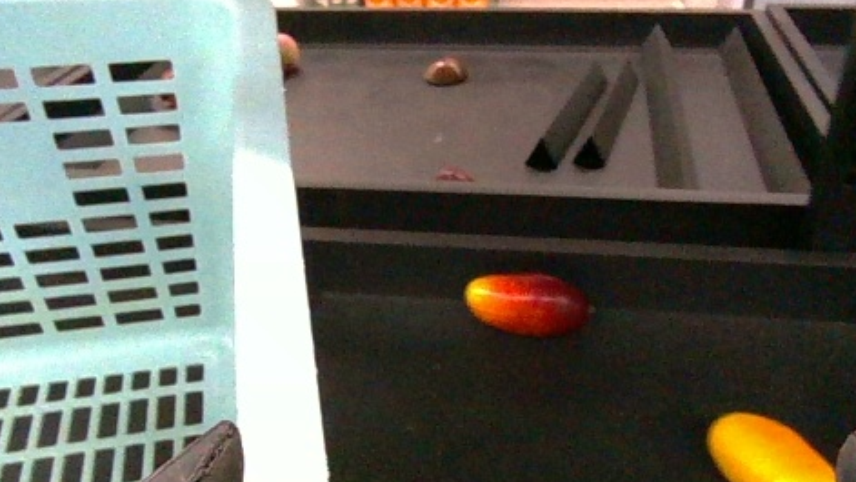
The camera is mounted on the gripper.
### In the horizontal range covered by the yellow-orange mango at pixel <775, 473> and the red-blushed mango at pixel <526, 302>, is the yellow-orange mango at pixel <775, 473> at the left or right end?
right

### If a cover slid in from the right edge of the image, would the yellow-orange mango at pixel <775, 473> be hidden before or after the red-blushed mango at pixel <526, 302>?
before

